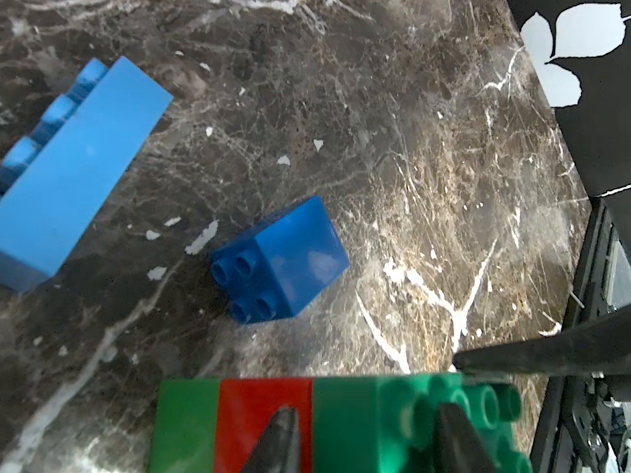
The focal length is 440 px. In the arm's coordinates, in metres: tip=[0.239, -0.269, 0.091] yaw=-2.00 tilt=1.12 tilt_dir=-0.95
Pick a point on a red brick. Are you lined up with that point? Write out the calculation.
Red brick: at (258, 399)
Going straight down, the gripper lands at: (358, 424)
Error right in the image ≈ -0.005 m
Error up in the image ≈ 0.004 m
Image right, in the arm's axes = (cos(yaw), sin(yaw)) = (cos(-2.00), sin(-2.00)) = (-0.416, -0.909)
Image up, in the arm's axes = (-sin(yaw), cos(yaw)) = (0.909, -0.416)
Move = error right · image right + error up · image up = -0.005 · (-0.416, -0.909) + 0.004 · (0.909, -0.416) = (0.006, 0.003) m
Target = tip + move = (0.239, -0.269) + (0.006, 0.003) = (0.245, -0.266) m
Length of the move = √(0.006² + 0.003²) = 0.007 m
Lined up (within 0.02 m)? 0.007 < 0.02, so yes
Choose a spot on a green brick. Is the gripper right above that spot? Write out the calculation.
Green brick: at (183, 446)
Going straight down, the gripper lands at: (358, 424)
Error right in the image ≈ -0.007 m
Error up in the image ≈ -0.007 m
Image right, in the arm's axes = (cos(yaw), sin(yaw)) = (cos(-2.00), sin(-2.00)) = (-0.416, -0.909)
Image up, in the arm's axes = (-sin(yaw), cos(yaw)) = (0.909, -0.416)
Move = error right · image right + error up · image up = -0.007 · (-0.416, -0.909) + (-0.007) · (0.909, -0.416) = (-0.003, 0.009) m
Target = tip + move = (0.239, -0.269) + (-0.003, 0.009) = (0.236, -0.260) m
Length of the move = √((-0.003)² + 0.009²) = 0.009 m
Lined up (within 0.02 m)? 0.009 < 0.02, so yes
